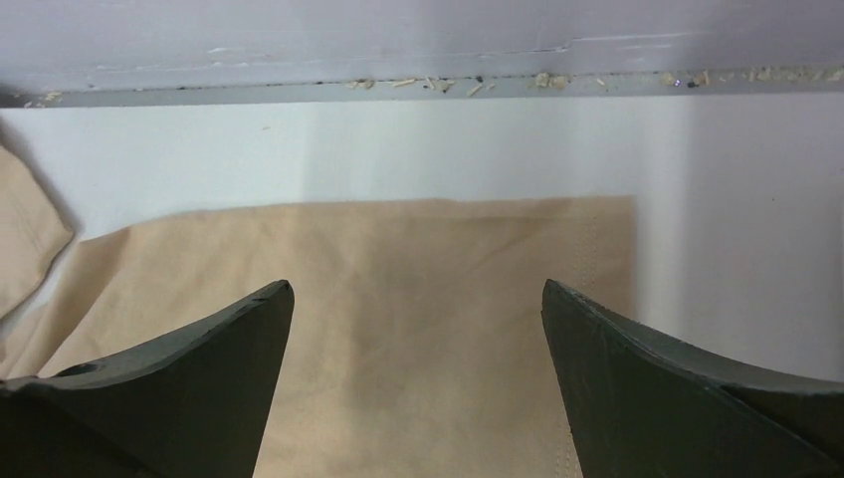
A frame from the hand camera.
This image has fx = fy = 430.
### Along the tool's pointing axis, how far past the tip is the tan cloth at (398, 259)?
33 mm ahead.

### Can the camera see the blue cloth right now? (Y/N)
N

